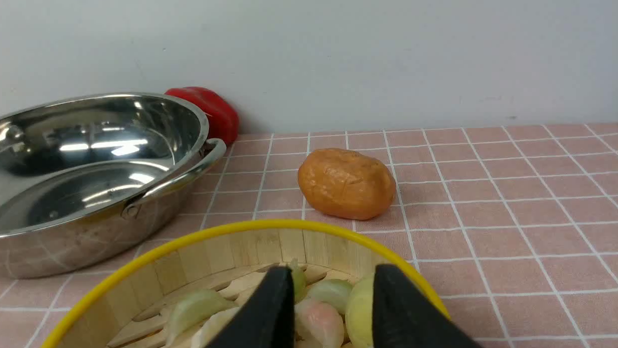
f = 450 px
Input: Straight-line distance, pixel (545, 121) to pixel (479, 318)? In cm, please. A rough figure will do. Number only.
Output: 33
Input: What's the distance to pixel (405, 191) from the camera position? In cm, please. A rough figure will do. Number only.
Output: 42
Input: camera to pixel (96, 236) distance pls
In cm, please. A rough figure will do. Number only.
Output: 33
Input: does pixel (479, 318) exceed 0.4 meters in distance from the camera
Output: no
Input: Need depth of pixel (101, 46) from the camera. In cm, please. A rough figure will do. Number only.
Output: 52
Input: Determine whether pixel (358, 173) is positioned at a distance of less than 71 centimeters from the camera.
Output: yes
